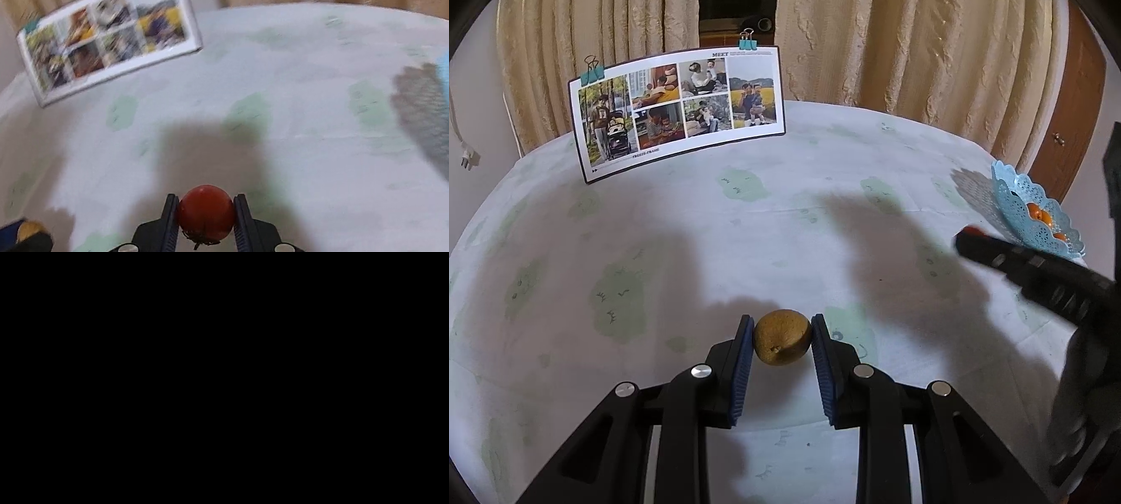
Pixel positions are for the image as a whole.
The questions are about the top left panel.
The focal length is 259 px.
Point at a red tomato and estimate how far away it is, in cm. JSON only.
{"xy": [205, 213], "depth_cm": 11.0}
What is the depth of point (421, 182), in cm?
14.4
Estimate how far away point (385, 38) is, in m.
0.294
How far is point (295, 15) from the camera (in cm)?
37.9
